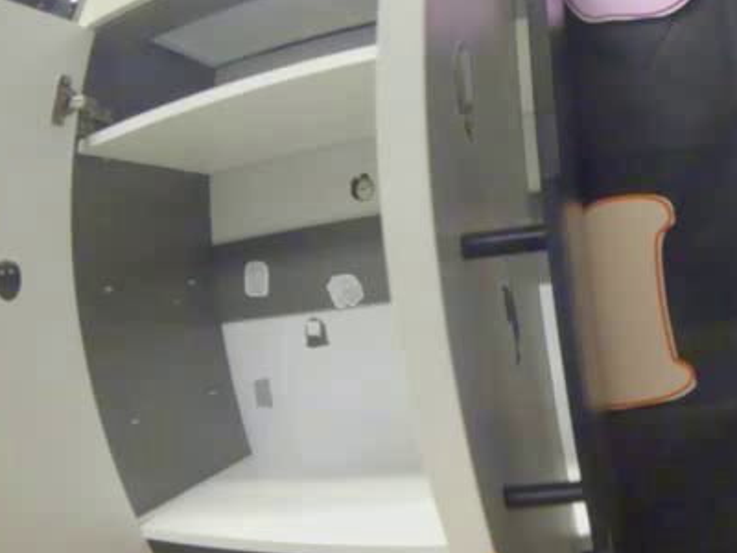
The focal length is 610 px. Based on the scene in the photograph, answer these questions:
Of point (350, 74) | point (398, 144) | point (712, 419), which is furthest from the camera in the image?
point (712, 419)

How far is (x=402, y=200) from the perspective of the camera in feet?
0.51

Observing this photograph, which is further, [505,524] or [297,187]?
[297,187]

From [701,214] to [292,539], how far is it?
632 millimetres

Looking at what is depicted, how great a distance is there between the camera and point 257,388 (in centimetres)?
81.2

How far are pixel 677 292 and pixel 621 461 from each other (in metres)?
0.28

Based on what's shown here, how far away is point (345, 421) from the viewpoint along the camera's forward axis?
2.496 ft

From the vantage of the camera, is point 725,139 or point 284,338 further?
point 284,338

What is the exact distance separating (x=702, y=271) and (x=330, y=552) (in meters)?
0.57

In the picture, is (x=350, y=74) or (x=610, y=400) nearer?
(x=350, y=74)

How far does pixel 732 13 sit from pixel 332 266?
0.65 metres

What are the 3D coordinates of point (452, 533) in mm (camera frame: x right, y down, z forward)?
(18, 84, 157)

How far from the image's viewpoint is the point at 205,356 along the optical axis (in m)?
0.78

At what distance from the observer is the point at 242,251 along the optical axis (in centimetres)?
81.2

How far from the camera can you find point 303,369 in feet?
2.56

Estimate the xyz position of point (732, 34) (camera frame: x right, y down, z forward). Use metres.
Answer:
(0.437, -0.387, 0.615)

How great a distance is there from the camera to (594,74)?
0.70 metres

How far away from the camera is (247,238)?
2.653ft

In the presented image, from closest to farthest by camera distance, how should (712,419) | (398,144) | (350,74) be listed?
(398,144) → (350,74) → (712,419)

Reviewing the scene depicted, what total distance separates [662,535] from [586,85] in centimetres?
73.6

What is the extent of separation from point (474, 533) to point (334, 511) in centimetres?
42.5

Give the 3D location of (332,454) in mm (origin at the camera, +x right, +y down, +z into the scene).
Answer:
(-63, 260, 769)

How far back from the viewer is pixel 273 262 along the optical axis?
79.2 centimetres
